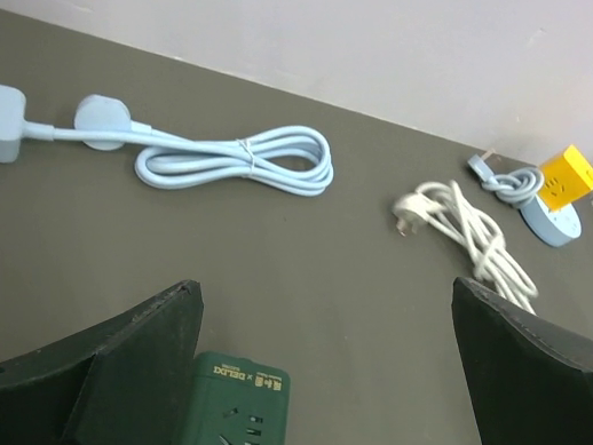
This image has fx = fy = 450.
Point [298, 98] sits 48.5 cm from the camera.
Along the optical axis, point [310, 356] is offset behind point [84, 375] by 25.0 cm.
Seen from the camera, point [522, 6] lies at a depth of 43.5 cm.
